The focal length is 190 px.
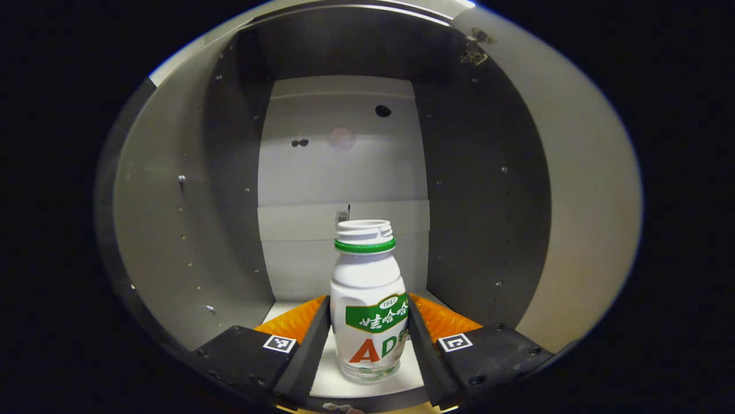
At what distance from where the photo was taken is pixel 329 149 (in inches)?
13.59

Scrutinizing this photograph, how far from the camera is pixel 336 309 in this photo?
10.0 centimetres

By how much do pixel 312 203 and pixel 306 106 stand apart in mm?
247

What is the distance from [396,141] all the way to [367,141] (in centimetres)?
6.4

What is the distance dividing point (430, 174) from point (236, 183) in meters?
0.364

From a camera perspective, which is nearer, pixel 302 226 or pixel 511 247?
pixel 511 247

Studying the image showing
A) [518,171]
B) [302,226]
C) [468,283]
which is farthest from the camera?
[302,226]

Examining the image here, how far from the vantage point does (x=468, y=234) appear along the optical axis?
249 millimetres

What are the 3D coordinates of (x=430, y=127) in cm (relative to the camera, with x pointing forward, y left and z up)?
(33.3, -13.8, 19.4)

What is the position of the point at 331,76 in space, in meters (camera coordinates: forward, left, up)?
(0.338, 0.086, 0.377)

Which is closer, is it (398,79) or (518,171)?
(518,171)

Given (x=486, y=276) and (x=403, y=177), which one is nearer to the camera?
(x=486, y=276)

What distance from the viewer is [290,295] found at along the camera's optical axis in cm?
33.5

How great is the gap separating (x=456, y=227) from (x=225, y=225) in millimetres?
359

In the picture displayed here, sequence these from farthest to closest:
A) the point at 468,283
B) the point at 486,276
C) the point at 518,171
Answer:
1. the point at 468,283
2. the point at 486,276
3. the point at 518,171

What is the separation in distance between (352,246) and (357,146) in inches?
12.02

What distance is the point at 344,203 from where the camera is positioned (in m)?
0.349

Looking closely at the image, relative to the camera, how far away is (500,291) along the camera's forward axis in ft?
0.540

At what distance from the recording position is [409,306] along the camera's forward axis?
4.49 inches

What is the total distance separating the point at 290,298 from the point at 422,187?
40.1 centimetres

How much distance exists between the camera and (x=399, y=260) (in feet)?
1.220

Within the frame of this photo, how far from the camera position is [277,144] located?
325 millimetres

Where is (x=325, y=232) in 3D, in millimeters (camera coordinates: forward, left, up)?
(341, 76, -50)
